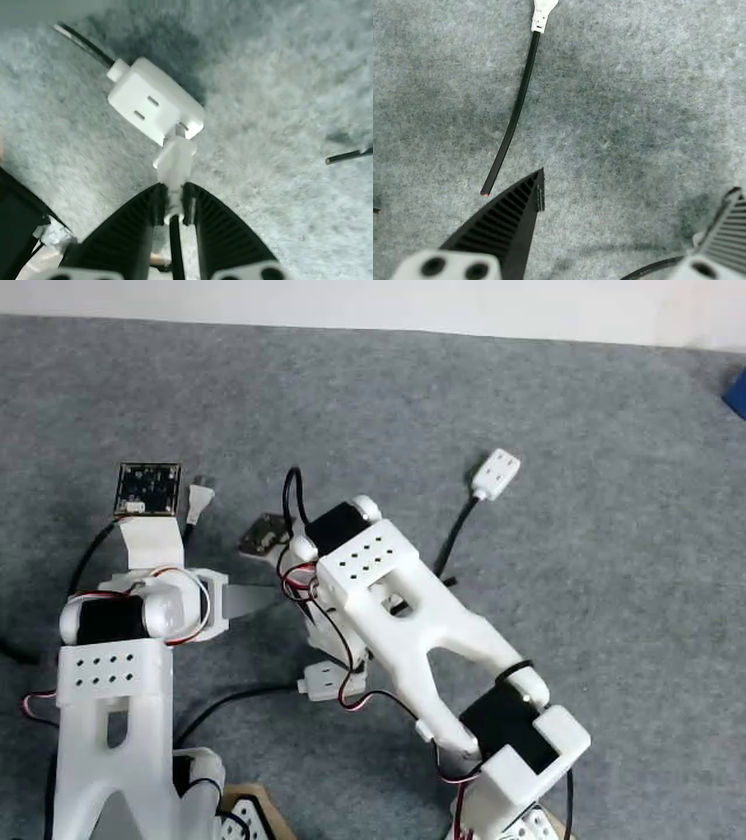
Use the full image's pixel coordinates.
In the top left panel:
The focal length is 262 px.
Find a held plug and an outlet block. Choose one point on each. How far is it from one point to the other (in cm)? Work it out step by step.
Held plug: at (174, 160), depth ≈ 12.4 cm
Outlet block: at (153, 107), depth ≈ 14.0 cm
Gap in the image plane ≈ 2.9 cm
Depth gap = 14.0 − 12.4 = 1.6 cm
Straight-line distance = √(gap in the image plane² + depth gap²) = √(2.9² + 1.6²) = 3.3 cm
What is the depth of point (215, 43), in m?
0.13
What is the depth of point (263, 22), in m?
0.13
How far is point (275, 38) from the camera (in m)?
0.13
